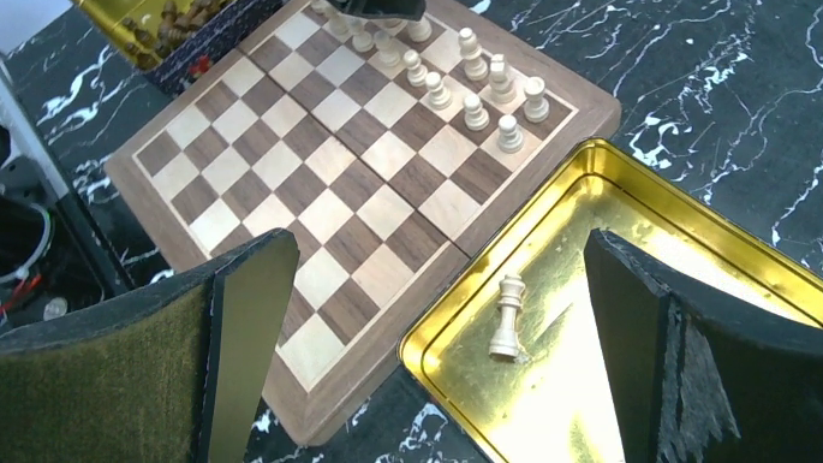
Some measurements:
- Say whether the gold tray located at (532, 405) is left of the gripper. (Y/N)
= N.
- Does the pawn located at (476, 114) lie left or right of the jaws?
= right
- How big is the gap between the gripper tips and the board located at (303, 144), in inches? No need to be exact. Leave out the unit.
= 10
- Looking at this photo, what's the depth of the gold tray located at (532, 405), in inches? No need to be exact. Leave out the unit.
= 11
- How much farther forward along the gripper's axis is the pawn located at (476, 114) than the fingertips, in inches? No need to be exact. Leave out the unit.
= 7
